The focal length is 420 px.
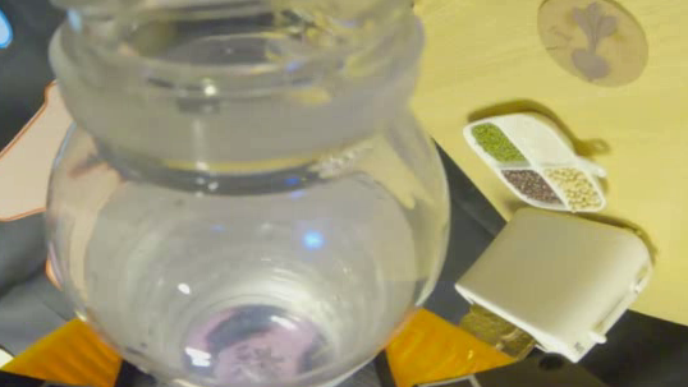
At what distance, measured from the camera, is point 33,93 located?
54.7 cm

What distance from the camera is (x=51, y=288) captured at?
2.028 feet

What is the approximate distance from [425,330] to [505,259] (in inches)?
15.30

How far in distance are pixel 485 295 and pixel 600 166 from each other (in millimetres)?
199

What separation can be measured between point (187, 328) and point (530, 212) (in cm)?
49.3

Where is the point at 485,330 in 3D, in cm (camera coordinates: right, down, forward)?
(17.3, 19.0, 45.8)

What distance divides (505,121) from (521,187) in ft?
0.388

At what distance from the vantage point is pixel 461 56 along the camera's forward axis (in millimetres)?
378

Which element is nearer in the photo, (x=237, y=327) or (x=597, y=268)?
(x=237, y=327)

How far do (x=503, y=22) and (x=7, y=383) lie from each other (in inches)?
14.55

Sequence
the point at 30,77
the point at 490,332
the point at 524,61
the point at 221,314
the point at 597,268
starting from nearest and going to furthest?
the point at 221,314 → the point at 524,61 → the point at 597,268 → the point at 490,332 → the point at 30,77

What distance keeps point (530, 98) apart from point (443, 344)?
0.322 m

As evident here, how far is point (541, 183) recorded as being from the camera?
0.420 meters

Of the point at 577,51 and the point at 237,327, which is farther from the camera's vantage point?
the point at 577,51

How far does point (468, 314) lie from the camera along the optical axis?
0.491m

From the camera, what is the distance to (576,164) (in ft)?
1.140

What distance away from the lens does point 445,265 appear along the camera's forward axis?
803 millimetres

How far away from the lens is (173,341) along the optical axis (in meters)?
0.075

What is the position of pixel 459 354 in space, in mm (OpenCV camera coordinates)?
(33, 51, 103)

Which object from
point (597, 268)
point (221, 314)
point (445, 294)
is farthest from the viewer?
point (445, 294)

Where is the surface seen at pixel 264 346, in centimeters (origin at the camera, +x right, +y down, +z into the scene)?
(-1.4, 3.5, 7.7)

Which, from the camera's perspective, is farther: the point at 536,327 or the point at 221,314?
the point at 536,327

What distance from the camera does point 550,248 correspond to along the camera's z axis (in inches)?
16.75
